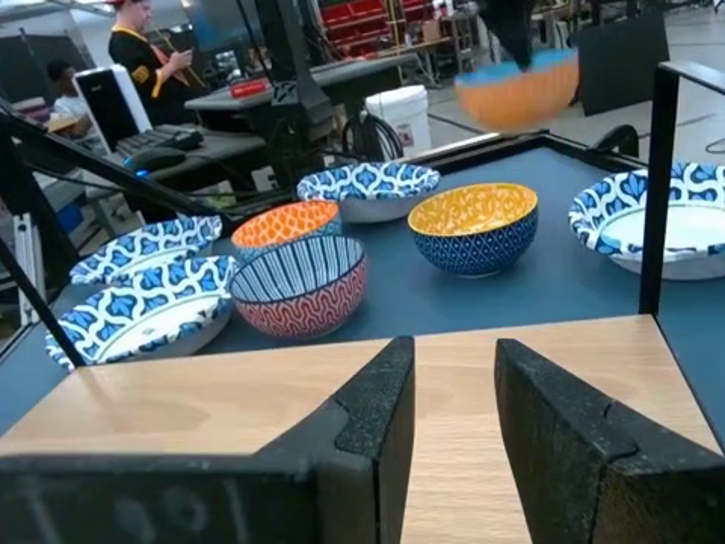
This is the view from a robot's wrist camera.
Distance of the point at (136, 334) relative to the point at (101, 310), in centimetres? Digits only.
4.2
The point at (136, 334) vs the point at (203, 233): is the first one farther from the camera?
no
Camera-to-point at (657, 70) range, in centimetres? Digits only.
20.9
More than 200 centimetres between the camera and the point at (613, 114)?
yes
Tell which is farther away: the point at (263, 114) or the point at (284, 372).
point at (263, 114)
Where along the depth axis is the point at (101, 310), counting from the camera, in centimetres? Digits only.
52.0
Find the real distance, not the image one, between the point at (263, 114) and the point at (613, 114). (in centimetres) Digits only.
413.3
